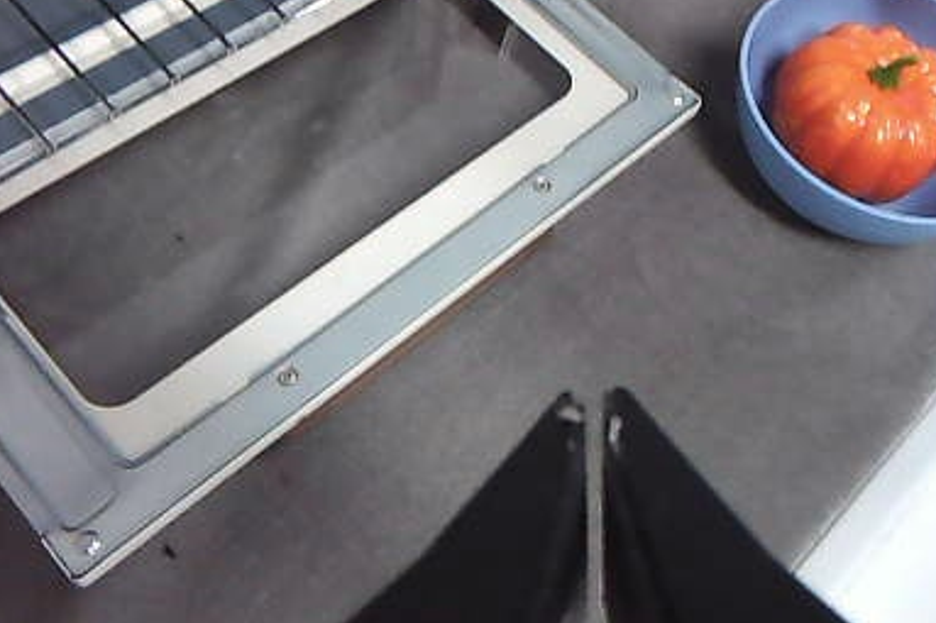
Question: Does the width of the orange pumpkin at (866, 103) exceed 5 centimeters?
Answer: Yes.

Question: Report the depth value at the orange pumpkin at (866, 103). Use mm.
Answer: Around 474 millimeters.

